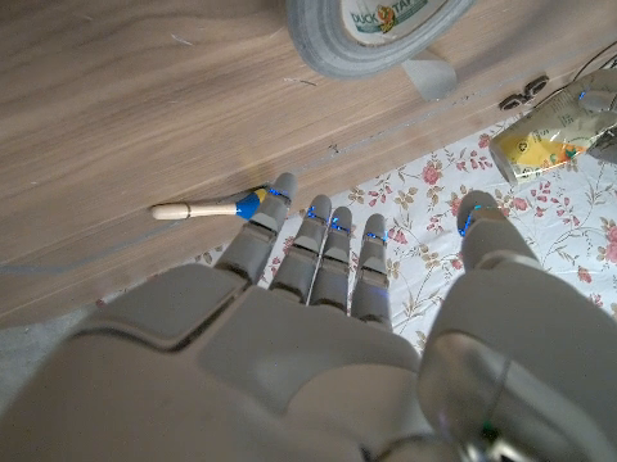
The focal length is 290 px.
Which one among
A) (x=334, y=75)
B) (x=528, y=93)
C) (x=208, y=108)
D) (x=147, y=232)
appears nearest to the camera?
(x=334, y=75)

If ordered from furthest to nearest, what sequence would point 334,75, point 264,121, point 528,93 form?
point 528,93
point 264,121
point 334,75

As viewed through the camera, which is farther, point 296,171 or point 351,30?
point 296,171

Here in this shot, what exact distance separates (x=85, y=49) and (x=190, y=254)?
0.53 meters

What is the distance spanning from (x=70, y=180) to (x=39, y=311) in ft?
1.46

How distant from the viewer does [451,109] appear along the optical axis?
49.3 centimetres

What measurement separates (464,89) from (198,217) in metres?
0.46

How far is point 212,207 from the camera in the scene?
0.41 metres

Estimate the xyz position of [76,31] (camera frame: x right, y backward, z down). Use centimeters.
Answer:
(-11.5, -16.4, -9.3)

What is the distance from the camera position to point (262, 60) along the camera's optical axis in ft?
0.74

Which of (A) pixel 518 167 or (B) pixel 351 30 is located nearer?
(B) pixel 351 30

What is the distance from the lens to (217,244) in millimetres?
688

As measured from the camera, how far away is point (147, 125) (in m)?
0.24

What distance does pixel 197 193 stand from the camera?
38.8cm

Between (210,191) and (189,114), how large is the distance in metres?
0.16

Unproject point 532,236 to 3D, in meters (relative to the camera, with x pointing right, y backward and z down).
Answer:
(0.603, -0.696, 0.014)

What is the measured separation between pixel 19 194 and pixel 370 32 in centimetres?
29.4

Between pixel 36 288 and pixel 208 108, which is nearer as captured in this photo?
pixel 208 108

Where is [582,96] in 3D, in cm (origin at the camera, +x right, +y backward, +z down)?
(30.3, -28.4, -13.8)

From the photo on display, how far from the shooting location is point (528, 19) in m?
0.32

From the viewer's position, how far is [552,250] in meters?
0.69

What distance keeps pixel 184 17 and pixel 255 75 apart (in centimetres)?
6.7

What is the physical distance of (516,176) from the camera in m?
0.32
